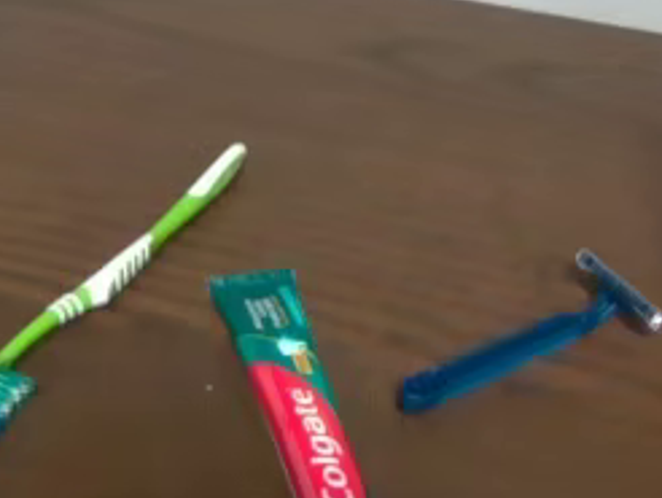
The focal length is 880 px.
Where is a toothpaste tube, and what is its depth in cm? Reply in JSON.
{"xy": [256, 297], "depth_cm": 32.3}
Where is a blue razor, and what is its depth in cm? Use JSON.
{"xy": [477, 367], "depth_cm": 31.6}
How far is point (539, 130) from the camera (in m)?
0.475
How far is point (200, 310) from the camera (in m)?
0.330
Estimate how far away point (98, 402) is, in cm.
28.8
